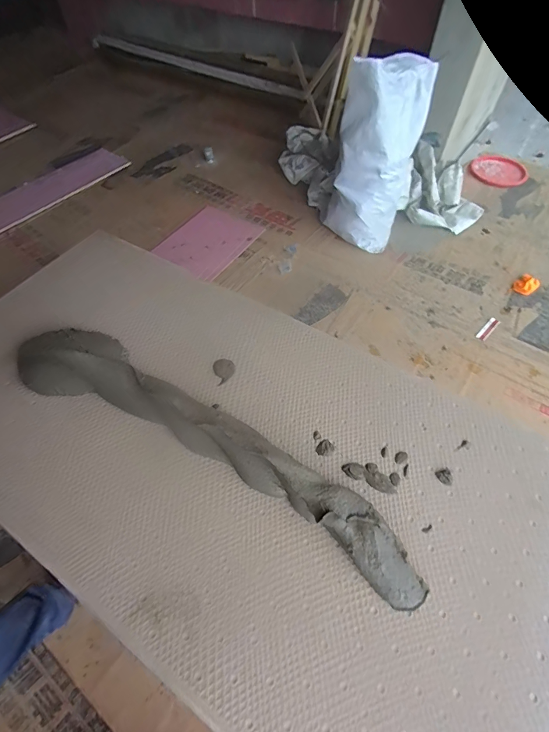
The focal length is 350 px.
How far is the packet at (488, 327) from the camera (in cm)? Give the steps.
Opposite edges: (496, 318), (478, 339)
True size ~ 11.3 cm
Apparent size = sqrt((496 - 478)**2 + (339 - 318)**2) = 28 px
Depth = focal length * true size / apparent size = 350 * 11.3 / 28 = 141.3 cm
